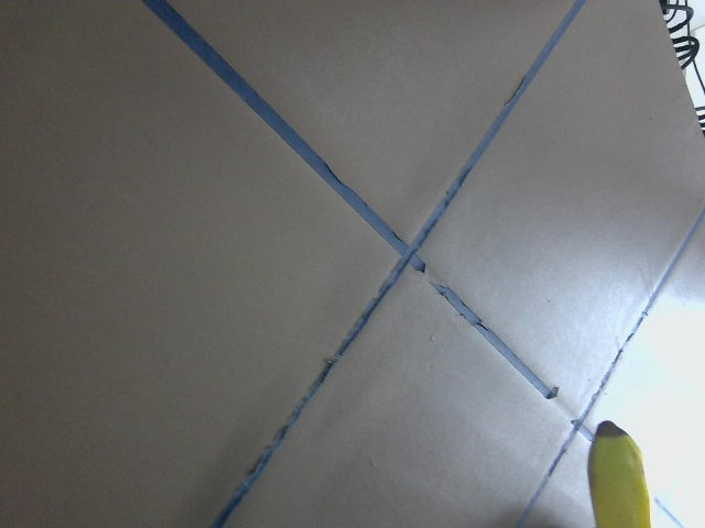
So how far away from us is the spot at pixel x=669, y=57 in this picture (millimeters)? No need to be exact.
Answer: 585 millimeters.
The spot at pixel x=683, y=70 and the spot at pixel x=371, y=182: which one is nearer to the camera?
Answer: The spot at pixel x=371, y=182.
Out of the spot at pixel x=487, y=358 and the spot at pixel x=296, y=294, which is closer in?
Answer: The spot at pixel x=296, y=294.
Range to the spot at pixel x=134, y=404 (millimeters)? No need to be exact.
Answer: 330 millimeters.
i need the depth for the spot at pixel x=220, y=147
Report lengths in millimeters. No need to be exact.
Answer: 324 millimeters.
